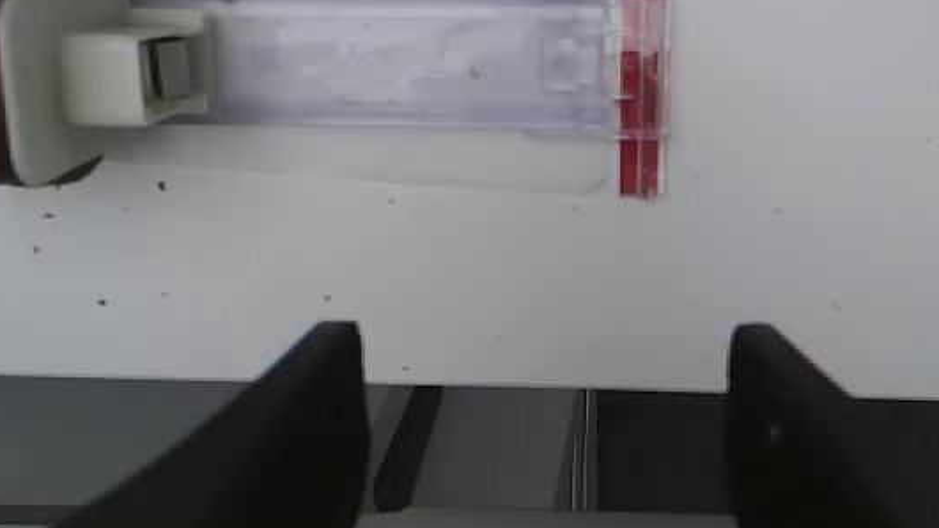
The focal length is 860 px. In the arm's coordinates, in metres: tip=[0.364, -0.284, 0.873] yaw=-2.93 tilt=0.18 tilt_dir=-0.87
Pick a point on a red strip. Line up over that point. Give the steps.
Red strip: pixel (640, 108)
Where the gripper would land: (581, 182)
Offset right in the picture ~ 0.015 m
Offset up in the picture ~ 0.020 m
Picture right, in the arm's axes = (cos(yaw), sin(yaw)) = (cos(-2.93), sin(-2.93)) = (-0.978, -0.210)
Picture up, in the arm's axes = (-sin(yaw), cos(yaw)) = (0.210, -0.978)
Move = offset right * picture right + offset up * picture up = 0.015 * (-0.978, -0.210) + 0.020 * (0.210, -0.978) = (-0.010, -0.023) m
New position = tip + move = (0.364, -0.284) + (-0.010, -0.023) = (0.354, -0.307) m
Length of the move = sqrt((-0.010)**2 + (-0.023)**2) = 0.025 m
Already lined up (within 0.02 m)? 0.025 >= 0.02, so no
